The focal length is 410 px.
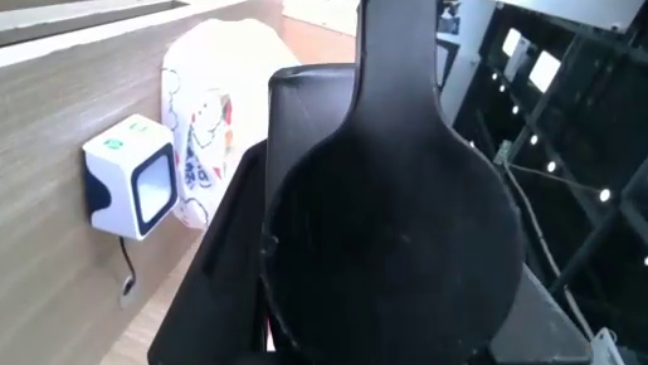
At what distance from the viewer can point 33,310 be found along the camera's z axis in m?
0.41

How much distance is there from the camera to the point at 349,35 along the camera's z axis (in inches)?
38.48

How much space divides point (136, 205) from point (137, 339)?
0.33 meters

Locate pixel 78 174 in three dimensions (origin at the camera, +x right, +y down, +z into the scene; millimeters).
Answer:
(-256, -9, 414)

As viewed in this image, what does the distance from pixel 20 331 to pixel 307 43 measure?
821mm

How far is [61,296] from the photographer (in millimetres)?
454

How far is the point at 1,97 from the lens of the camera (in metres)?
0.29

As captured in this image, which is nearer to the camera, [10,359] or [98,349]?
[10,359]

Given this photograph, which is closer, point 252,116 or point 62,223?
point 62,223

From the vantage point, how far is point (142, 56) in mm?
459

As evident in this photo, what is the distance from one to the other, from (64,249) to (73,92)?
178 millimetres

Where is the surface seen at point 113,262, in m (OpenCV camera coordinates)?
(-0.289, 0.110, 0.553)

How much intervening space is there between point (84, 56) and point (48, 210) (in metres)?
0.15

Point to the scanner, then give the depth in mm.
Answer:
[132,184], 417 mm

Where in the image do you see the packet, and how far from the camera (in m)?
(209, 115), 0.513 m

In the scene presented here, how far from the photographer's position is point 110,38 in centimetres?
39.1

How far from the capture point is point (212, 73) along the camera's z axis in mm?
523

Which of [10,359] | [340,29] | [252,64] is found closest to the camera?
[10,359]

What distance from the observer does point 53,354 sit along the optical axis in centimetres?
47.7
